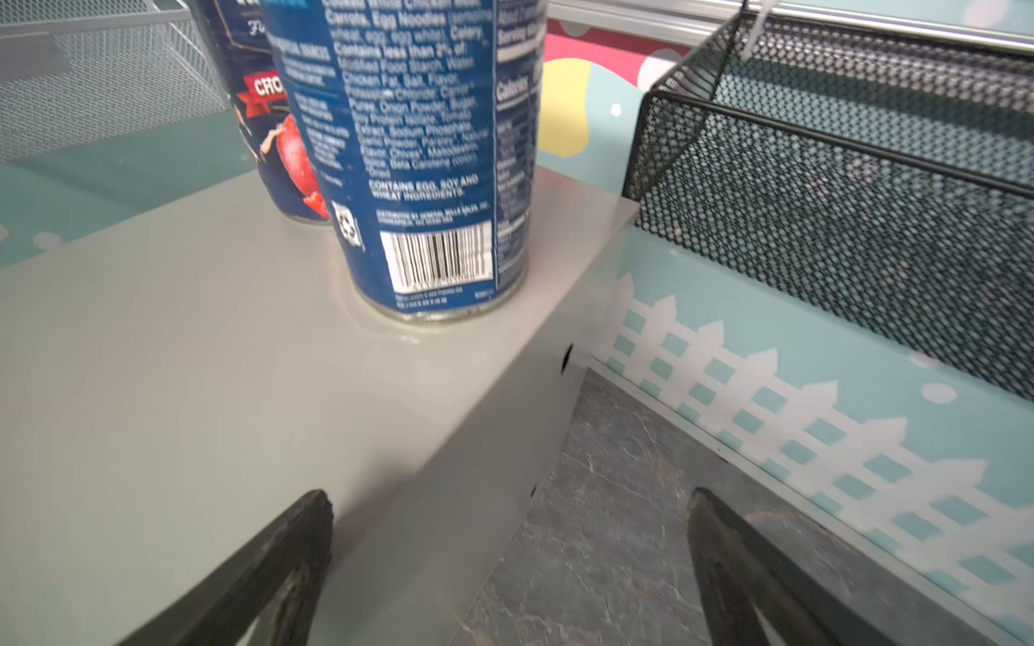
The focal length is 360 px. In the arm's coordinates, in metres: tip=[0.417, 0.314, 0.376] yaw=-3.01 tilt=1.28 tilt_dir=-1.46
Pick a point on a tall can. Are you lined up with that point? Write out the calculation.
Tall can: pixel (414, 79)
Spot straight below the gripper: (502, 531)
Gap right in the picture ~ -0.026 m
Gap up in the picture ~ 0.066 m
Picture right, in the arm's axes = (cos(yaw), sin(yaw)) = (cos(-3.01), sin(-3.01)) = (-0.991, -0.131)
Picture up, in the arm's axes = (-sin(yaw), cos(yaw)) = (0.131, -0.991)
Move = gap right * picture right + gap up * picture up = -0.026 * (-0.991, -0.131) + 0.066 * (0.131, -0.991) = (0.034, -0.062) m
New position = tip + move = (0.417, 0.314) + (0.034, -0.062) = (0.451, 0.252) m
Length of the move = sqrt(0.034**2 + (-0.062)**2) = 0.071 m
Lined up (within 0.02 m)? 0.071 >= 0.02, so no
